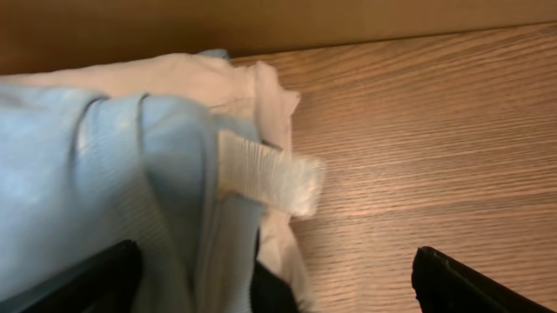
Is distance camera to the surface at <429, 38> smaller than 70 centimeters?
=> yes
How far is the surface at <345, 63> from where the picture was taken, in centimetres?
=> 28.1 centimeters
How far is the surface at <345, 63> away from the surface at <463, 283>, in centimetres?
=> 24.5 centimeters
quick q: the surface at <405, 35> under 40 centimeters from the cam?
=> yes
